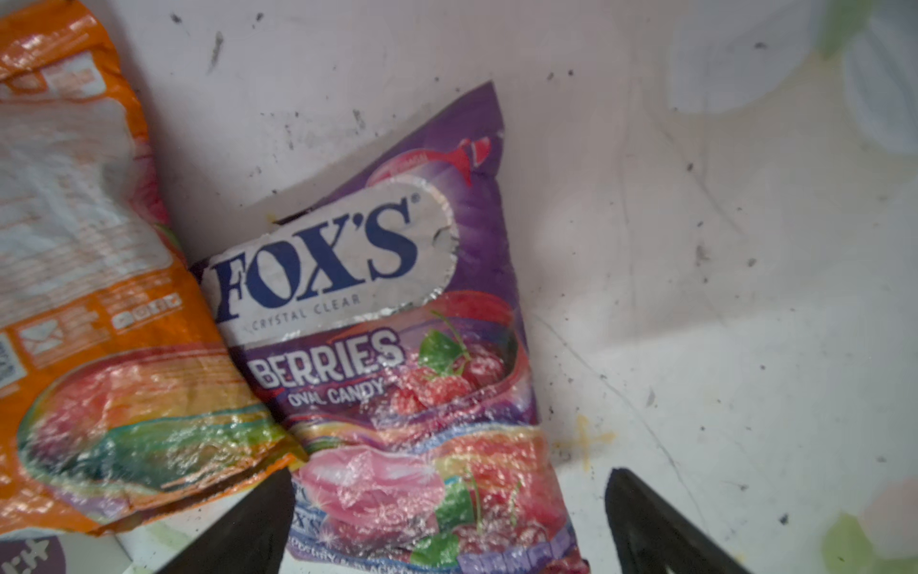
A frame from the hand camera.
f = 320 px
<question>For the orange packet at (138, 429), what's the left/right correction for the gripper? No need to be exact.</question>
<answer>Looks like 0.09 m to the left.</answer>
